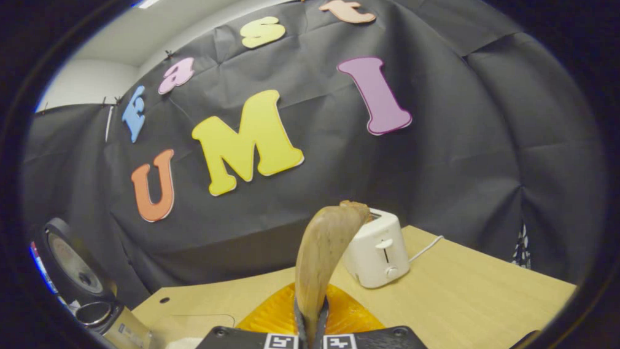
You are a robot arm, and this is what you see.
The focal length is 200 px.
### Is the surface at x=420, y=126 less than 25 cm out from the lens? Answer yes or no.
No.

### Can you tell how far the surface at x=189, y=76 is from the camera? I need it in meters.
~0.71 m.

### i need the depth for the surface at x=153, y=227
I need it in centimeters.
~68 cm.

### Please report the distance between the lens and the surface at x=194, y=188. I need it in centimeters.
~66 cm.

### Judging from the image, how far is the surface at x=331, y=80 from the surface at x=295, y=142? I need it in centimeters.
~26 cm.

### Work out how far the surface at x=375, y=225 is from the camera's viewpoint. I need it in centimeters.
~38 cm.

